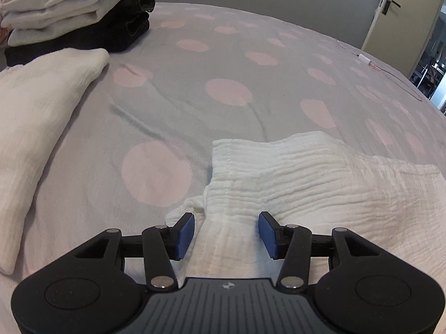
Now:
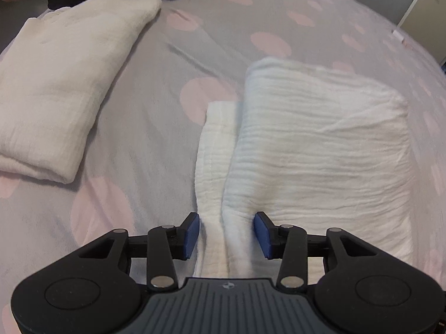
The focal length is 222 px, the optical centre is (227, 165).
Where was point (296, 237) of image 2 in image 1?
on the gripper
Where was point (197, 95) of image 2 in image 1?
[141, 165]
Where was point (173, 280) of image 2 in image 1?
on the gripper
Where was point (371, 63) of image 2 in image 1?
[342, 94]
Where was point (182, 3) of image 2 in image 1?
[133, 56]
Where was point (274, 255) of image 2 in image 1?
on the gripper
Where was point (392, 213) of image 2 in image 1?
hidden
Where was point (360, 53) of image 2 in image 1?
[329, 85]
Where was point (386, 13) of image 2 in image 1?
[349, 40]
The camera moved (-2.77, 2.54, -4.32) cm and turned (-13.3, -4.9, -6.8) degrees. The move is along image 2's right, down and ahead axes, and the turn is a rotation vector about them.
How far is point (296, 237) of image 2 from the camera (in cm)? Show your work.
In image 1: it moves with the camera, so can't triangulate
Depth by eye ≈ 9.5 cm
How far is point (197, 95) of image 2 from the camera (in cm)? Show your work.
In image 1: (141, 165)
Lens distortion: too large to triangulate
Depth by eye ≈ 24.7 cm
